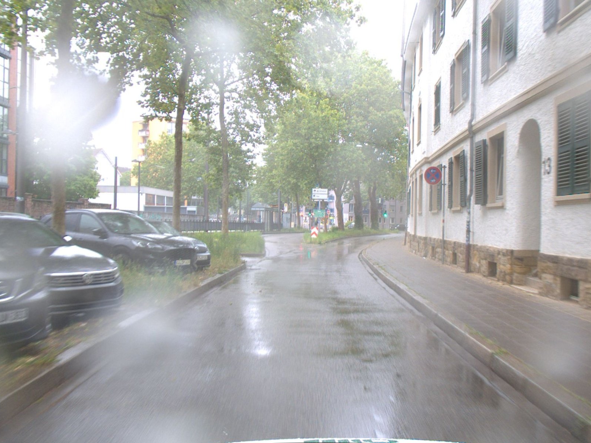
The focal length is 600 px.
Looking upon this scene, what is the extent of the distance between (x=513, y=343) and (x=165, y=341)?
3878 millimetres

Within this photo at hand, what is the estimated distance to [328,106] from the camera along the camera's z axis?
5489cm

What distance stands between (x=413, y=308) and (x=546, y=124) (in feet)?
13.9

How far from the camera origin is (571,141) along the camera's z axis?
9.79 metres

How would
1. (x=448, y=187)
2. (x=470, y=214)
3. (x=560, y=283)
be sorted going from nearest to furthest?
(x=560, y=283)
(x=470, y=214)
(x=448, y=187)

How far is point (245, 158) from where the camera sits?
31.8 m

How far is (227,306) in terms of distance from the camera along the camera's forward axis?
385 inches

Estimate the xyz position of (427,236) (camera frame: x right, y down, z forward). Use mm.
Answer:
(5261, 571, 23598)

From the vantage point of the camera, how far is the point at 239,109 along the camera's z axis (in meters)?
32.3

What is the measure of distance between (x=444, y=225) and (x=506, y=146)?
6672 mm

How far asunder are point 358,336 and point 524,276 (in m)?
6.39

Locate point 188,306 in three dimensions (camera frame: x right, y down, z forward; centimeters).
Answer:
(-169, 129, 950)

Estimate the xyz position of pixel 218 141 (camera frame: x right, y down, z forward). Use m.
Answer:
(-3.99, -3.92, 30.88)

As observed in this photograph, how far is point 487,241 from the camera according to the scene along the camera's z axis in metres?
14.6

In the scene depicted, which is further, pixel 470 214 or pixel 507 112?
pixel 470 214

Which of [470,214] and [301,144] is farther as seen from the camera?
[301,144]

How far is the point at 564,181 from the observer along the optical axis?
10142mm

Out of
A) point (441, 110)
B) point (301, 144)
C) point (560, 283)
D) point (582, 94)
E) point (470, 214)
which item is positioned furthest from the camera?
point (301, 144)

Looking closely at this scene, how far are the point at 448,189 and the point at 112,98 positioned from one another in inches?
461

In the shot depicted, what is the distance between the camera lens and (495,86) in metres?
14.1

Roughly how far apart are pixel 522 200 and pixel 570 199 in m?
2.48

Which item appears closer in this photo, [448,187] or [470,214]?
[470,214]

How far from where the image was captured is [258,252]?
2655cm
